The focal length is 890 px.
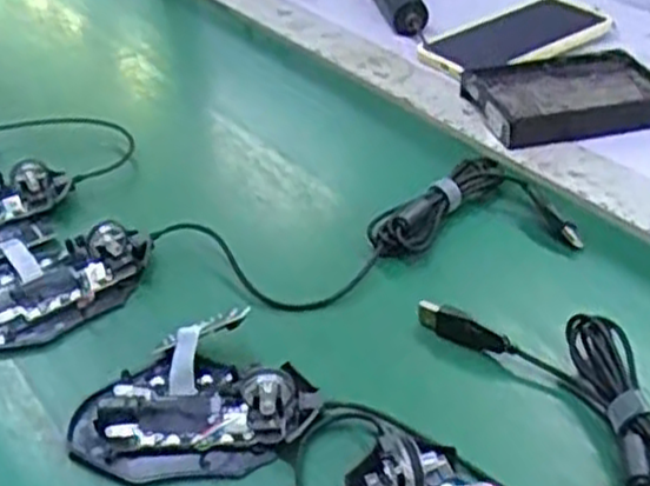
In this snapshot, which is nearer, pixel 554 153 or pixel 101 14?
pixel 554 153

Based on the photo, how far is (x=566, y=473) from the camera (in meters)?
0.407

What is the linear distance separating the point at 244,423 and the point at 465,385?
11.7cm

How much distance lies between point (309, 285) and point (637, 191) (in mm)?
223

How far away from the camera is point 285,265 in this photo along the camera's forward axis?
0.592 meters

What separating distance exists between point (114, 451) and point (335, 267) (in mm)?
225

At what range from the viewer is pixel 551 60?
711 mm

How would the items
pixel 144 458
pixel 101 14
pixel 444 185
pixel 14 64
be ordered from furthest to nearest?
pixel 101 14 > pixel 14 64 > pixel 444 185 > pixel 144 458

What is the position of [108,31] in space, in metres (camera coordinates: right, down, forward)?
(-0.243, -0.238, 1.002)

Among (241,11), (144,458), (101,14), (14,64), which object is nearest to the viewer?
(144,458)

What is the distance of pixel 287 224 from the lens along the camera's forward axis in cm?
58.7

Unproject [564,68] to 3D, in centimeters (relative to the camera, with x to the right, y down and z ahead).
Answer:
(18.7, -13.6, 69.8)

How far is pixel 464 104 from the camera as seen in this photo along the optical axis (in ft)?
2.208

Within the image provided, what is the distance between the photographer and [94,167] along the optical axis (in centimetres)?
59.9

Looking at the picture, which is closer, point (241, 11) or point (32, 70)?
point (32, 70)

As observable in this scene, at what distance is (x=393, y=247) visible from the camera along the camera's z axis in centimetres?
52.4

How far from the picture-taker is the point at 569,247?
1.727 feet

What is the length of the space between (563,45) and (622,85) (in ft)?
0.286

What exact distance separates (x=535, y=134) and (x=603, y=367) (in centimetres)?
23.6

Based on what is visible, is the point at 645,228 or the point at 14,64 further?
the point at 14,64

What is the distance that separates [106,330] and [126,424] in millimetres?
93

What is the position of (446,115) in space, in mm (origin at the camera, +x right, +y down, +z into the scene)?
(90, -94, 663)

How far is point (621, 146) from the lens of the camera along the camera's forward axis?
623mm
